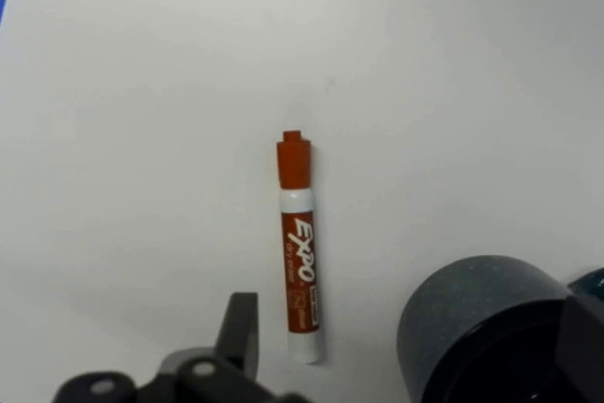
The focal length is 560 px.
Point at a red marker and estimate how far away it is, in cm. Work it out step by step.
Pixel: (294, 146)
Endpoints: (292, 131), (305, 362)
Apparent size = √((305 − 292)² + (362 − 131)²) = 231 px
Real size ≈ 12.4 cm
Depth = focal length × real size ÷ apparent size = 560 × 12.4 ÷ 231 = 30.1 cm
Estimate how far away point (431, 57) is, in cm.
27.2
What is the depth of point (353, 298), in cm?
30.6
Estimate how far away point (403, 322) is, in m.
0.296
